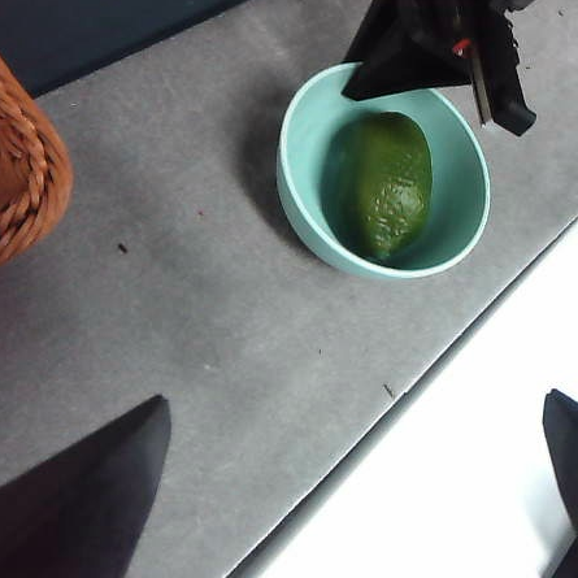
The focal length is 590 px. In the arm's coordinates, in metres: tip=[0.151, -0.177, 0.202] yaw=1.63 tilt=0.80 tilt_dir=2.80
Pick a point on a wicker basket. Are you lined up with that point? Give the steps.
Wicker basket: at (1, 161)
Where the gripper would land if lowered vertically: (220, 458)
Error right in the picture ≈ -0.103 m
Error up in the picture ≈ 0.109 m
Picture right, in the arm's axes = (cos(yaw), sin(yaw)) = (cos(1.63), sin(1.63)) = (-0.059, 0.998)
Picture up, in the arm's axes = (-sin(yaw), cos(yaw)) = (-0.998, -0.059)
Move = error right · picture right + error up · picture up = -0.103 · (-0.059, 0.998) + 0.109 · (-0.998, -0.059) = (-0.103, -0.109) m
New position = tip + move = (0.151, -0.177) + (-0.103, -0.109) = (0.048, -0.286) m
Distance to move = √((-0.103)² + (-0.109)²) = 0.150 m
Lined up (within 0.02 m)? 0.150 ≥ 0.02, so no
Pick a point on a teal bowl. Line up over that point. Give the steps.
Teal bowl: at (318, 111)
Where the gripper would land if lowered vertically: (220, 458)
Error right in the picture ≈ 0.034 m
Error up in the picture ≈ 0.178 m
Picture right, in the arm's axes = (cos(yaw), sin(yaw)) = (cos(1.63), sin(1.63)) = (-0.059, 0.998)
Picture up, in the arm's axes = (-sin(yaw), cos(yaw)) = (-0.998, -0.059)
Move = error right · picture right + error up · picture up = 0.034 · (-0.059, 0.998) + 0.178 · (-0.998, -0.059) = (-0.180, 0.023) m
New position = tip + move = (0.151, -0.177) + (-0.180, 0.023) = (-0.029, -0.154) m
Distance to move = √((-0.180)² + 0.023²) = 0.181 m
Lined up already (within 0.02 m)? 0.181 ≥ 0.02, so no
